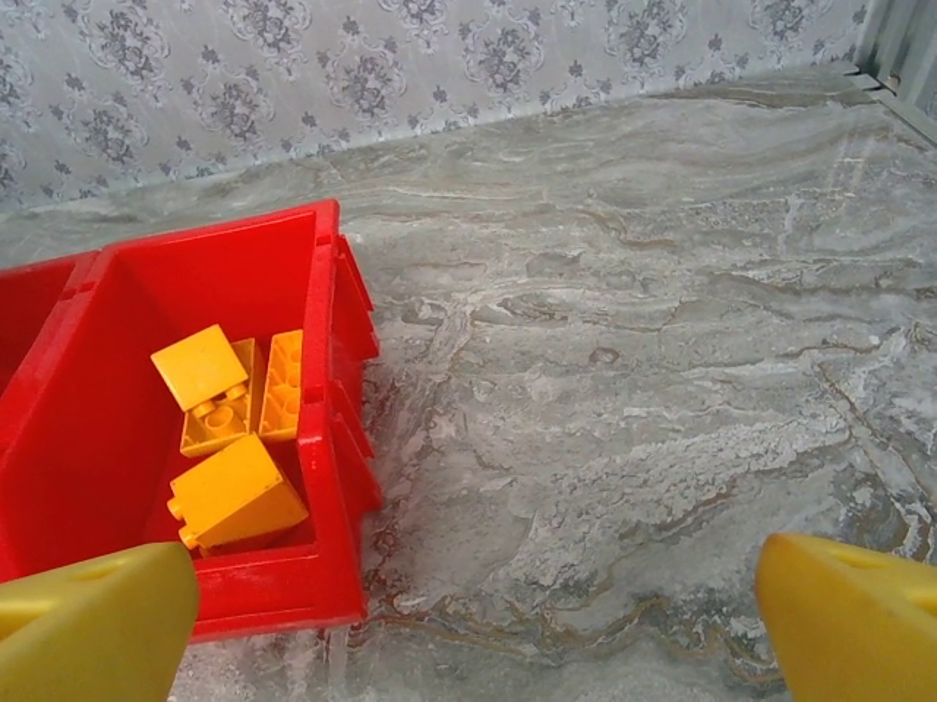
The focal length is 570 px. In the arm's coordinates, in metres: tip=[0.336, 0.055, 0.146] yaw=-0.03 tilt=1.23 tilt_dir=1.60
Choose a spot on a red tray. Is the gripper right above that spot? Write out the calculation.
Red tray: pixel (92, 459)
Where the gripper would land: below the picture
Offset right in the picture ≈ -0.170 m
Offset up in the picture ≈ 0.092 m
Picture right, in the arm's axes = (cos(yaw), sin(yaw)) = (cos(-0.03), sin(-0.03)) = (1.000, -0.030)
Picture up, in the arm's axes = (-sin(yaw), cos(yaw)) = (0.030, 1.000)
Move = offset right * picture right + offset up * picture up = -0.170 * (1.000, -0.030) + 0.092 * (0.030, 1.000) = (-0.167, 0.097) m
Goal = tip + move = (0.336, 0.055) + (-0.167, 0.097) = (0.169, 0.152) m
Distance to move = sqrt((-0.167)^2 + 0.097^2) = 0.193 m
Lined up (within 0.02 m)? 0.193 >= 0.02, so no
